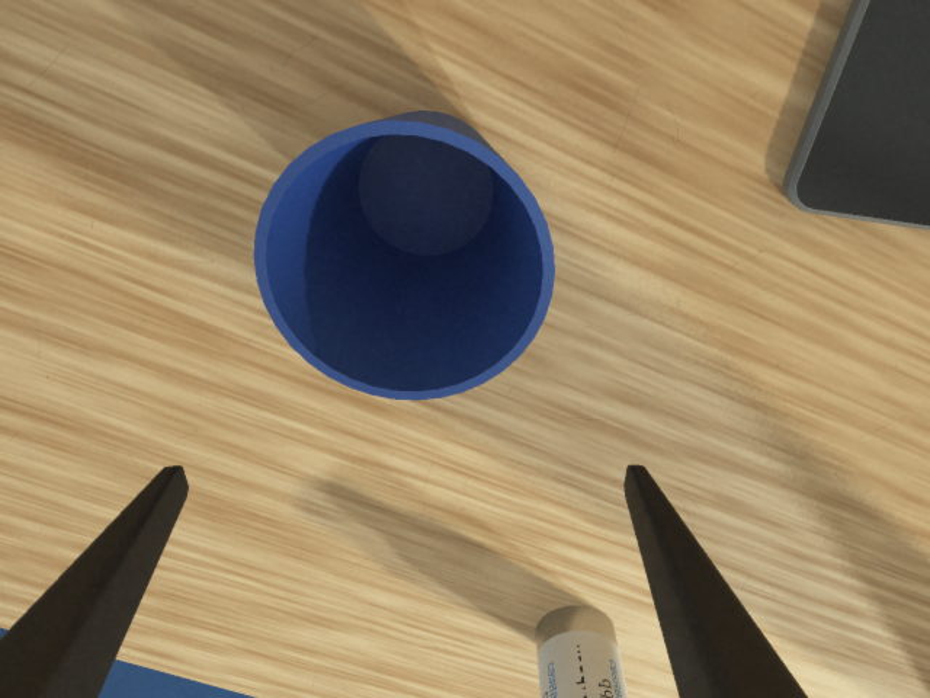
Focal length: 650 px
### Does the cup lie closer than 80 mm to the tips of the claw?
Nope

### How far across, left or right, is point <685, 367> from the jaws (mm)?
Right: 101 mm

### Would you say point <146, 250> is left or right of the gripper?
Left

